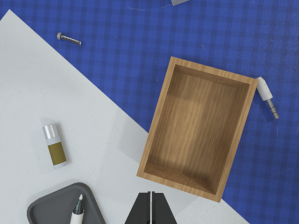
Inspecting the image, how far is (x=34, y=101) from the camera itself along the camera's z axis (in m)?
0.266

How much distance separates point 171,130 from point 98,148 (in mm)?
113

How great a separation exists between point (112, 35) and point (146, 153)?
7.03 inches

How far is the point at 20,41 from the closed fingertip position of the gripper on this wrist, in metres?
0.305

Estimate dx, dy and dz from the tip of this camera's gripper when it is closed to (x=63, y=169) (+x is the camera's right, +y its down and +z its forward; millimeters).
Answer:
(-134, 31, 151)

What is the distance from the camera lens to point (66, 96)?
0.859 feet

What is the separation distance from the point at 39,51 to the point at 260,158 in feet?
1.196

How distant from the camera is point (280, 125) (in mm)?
239

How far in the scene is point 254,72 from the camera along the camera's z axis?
0.240 metres

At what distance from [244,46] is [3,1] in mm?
373

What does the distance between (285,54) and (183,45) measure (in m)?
0.141

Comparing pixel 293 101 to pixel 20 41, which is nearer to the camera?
pixel 293 101

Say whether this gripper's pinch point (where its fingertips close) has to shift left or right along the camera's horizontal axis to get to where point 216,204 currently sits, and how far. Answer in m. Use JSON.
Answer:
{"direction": "right", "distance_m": 0.096}

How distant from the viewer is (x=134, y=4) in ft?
0.825

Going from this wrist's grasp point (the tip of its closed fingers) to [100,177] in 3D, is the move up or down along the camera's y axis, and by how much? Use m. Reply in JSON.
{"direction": "down", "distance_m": 0.041}

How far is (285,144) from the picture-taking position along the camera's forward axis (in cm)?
23.9

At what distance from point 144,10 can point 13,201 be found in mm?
361

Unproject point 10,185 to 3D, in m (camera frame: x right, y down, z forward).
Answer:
(-0.223, 0.118, 0.272)

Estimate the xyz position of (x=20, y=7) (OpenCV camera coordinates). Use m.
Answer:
(-0.202, -0.162, 0.266)

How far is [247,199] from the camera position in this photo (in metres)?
0.244

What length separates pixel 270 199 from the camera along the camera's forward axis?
0.241 metres

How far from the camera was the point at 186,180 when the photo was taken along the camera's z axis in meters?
0.224

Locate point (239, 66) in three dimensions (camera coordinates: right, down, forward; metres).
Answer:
(0.128, -0.065, 0.241)
